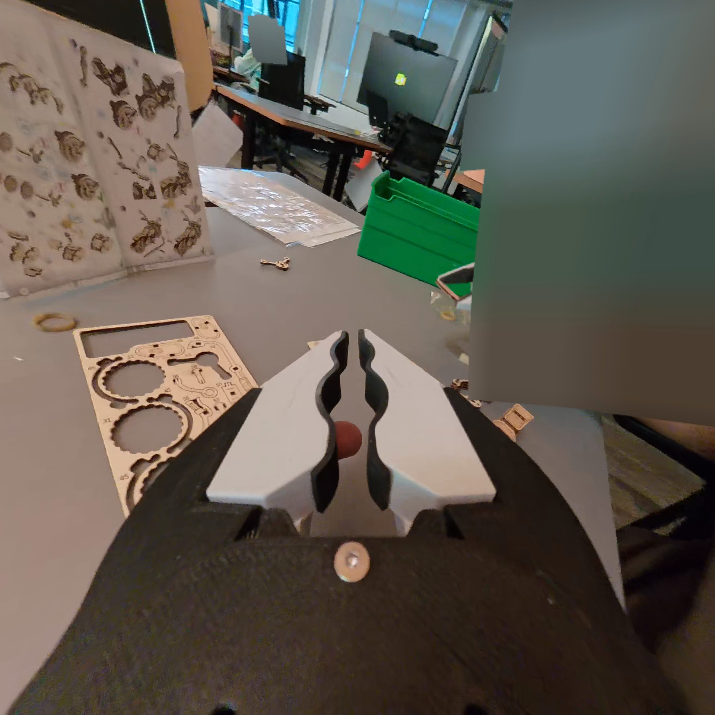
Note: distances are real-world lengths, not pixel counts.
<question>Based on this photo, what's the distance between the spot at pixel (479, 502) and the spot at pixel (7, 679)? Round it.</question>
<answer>Approx. 0.17m.</answer>
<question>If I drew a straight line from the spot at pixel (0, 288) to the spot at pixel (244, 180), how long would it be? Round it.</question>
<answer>Approx. 0.48m.</answer>
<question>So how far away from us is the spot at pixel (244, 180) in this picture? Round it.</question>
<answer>Approx. 0.58m.</answer>
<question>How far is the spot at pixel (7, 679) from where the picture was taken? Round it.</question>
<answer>Approx. 0.10m.</answer>
